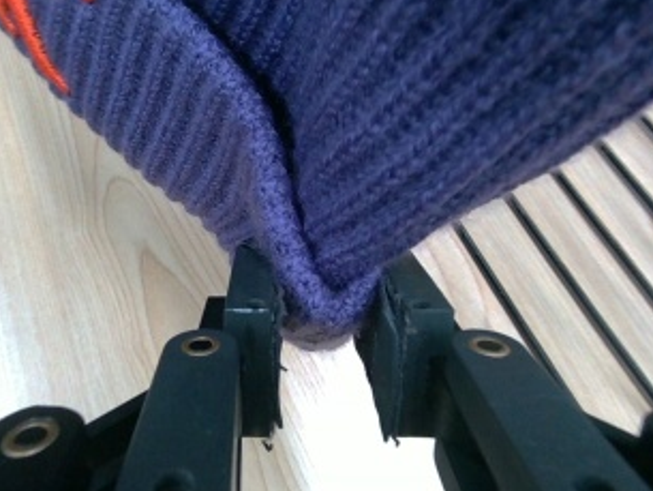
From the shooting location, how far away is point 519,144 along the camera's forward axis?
0.075 metres

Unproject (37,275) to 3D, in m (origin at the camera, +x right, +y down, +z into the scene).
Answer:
(-0.129, 0.013, 0.195)

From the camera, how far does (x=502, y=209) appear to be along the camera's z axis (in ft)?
0.770

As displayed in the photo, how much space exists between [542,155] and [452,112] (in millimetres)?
19

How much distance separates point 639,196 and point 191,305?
224 millimetres

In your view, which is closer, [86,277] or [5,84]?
[86,277]

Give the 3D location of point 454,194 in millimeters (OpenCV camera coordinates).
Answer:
(21, -9, 81)

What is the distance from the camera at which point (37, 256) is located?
0.198 meters

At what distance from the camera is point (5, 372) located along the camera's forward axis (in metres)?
0.177

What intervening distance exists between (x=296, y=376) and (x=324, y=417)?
0.063ft

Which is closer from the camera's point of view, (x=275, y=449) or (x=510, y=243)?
(x=275, y=449)

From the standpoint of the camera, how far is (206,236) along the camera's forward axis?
0.695ft

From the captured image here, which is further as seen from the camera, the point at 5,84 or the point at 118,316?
the point at 5,84

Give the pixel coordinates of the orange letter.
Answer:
(37, 46)

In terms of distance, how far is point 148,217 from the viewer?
0.695ft

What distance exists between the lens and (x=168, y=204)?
21.6 cm

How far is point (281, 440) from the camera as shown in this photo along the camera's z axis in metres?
0.183

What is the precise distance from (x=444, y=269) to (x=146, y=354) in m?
0.137
